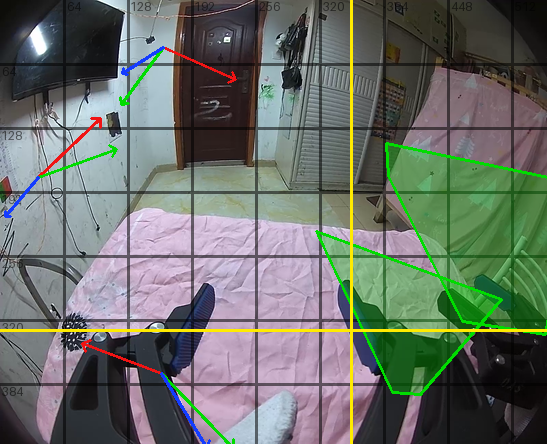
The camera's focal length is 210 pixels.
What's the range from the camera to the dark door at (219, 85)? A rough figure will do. about 176 cm
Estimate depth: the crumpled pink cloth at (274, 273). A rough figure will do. about 25 cm
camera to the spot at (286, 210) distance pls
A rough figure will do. about 174 cm
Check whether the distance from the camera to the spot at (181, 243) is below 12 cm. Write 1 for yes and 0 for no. 0
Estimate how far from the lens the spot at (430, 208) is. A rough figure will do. about 114 cm
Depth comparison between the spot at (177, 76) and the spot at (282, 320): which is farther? the spot at (177, 76)
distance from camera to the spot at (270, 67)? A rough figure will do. about 169 cm
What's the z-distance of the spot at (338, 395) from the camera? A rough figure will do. about 13 cm
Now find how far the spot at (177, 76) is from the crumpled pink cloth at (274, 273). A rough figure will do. about 230 cm
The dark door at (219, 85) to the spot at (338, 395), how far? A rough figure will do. about 243 cm
